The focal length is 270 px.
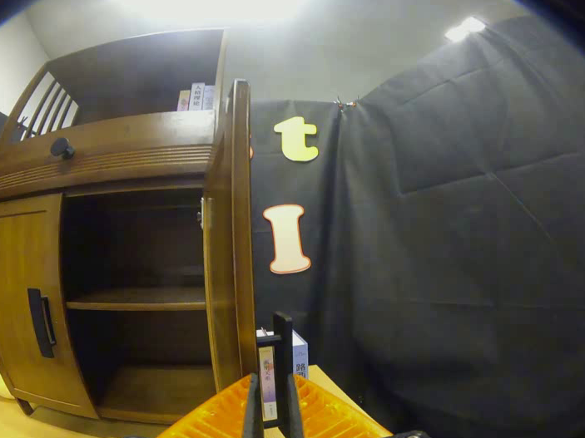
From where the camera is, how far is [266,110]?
132.8 centimetres

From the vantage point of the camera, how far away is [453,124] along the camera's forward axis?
67.1 cm

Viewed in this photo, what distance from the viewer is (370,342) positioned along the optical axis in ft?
2.546

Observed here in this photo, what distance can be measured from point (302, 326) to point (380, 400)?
500mm

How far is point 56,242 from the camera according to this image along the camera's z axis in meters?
0.329

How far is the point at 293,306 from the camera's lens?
1.085 meters

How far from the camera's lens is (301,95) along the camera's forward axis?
1421 mm

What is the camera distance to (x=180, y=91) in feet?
2.549

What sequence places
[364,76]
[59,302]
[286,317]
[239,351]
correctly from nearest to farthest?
[239,351]
[286,317]
[59,302]
[364,76]

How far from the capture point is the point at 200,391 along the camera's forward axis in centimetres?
47.1

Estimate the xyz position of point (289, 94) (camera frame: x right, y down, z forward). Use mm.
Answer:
(-5, -833, 1411)

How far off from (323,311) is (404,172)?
0.728 m

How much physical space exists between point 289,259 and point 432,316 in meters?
0.657

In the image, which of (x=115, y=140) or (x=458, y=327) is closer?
(x=115, y=140)

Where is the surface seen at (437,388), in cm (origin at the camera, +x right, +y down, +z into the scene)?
(42.8, 51.3, 52.4)

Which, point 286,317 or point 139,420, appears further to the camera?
point 139,420

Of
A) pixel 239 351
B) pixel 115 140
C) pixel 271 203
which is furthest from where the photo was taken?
pixel 271 203

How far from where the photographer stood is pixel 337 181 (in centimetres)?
123.9

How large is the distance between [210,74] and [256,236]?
75.9 cm

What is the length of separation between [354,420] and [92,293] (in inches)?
22.90

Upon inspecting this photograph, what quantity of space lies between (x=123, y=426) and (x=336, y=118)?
1.682m

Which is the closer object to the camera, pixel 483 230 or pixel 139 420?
pixel 139 420

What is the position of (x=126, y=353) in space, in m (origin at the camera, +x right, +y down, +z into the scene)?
(-0.507, 0.448, 0.596)
